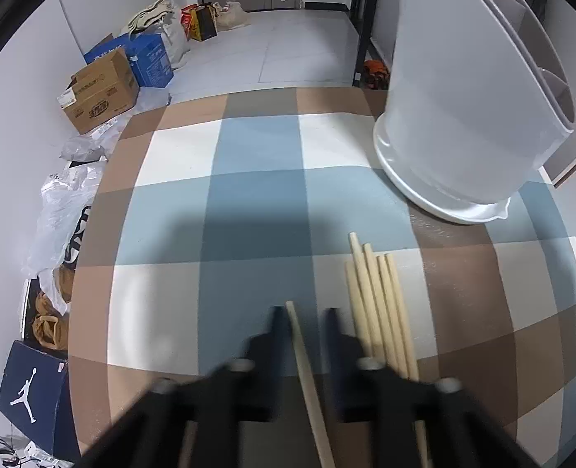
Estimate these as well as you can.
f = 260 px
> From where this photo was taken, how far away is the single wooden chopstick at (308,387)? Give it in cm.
Approx. 10.7 centimeters.
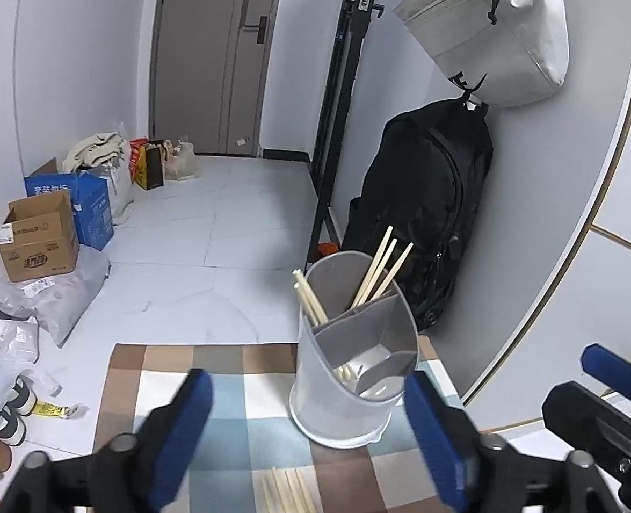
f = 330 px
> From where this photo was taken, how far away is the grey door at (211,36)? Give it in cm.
Approx. 186.4 centimeters.
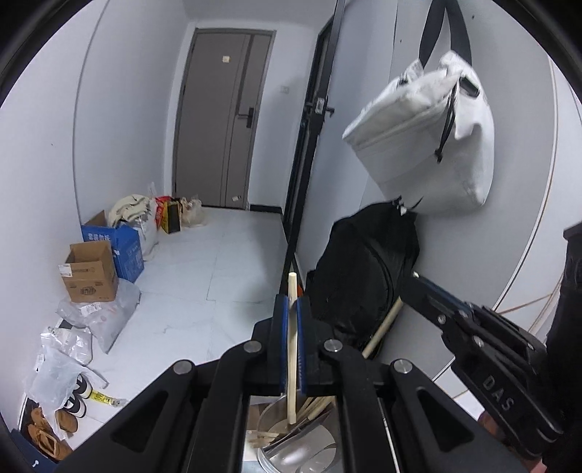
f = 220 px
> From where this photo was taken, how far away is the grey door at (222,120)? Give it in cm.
Approx. 190.4 centimeters.
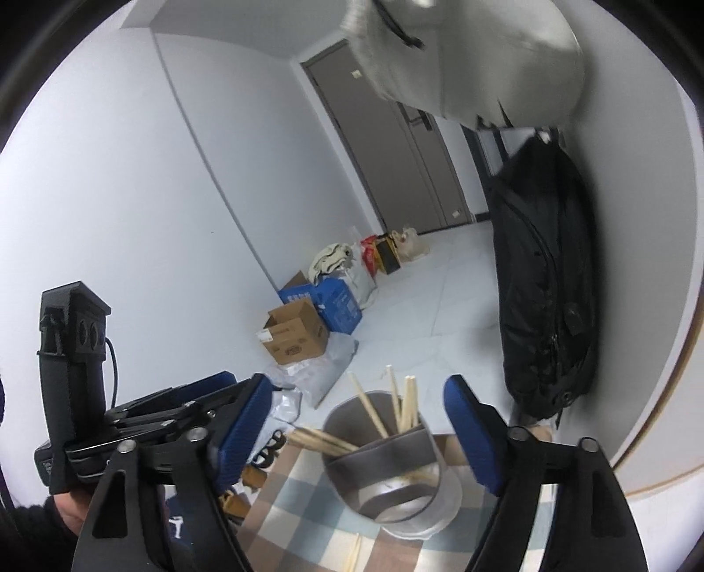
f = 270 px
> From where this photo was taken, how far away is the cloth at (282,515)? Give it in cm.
Approx. 32.4 centimeters.
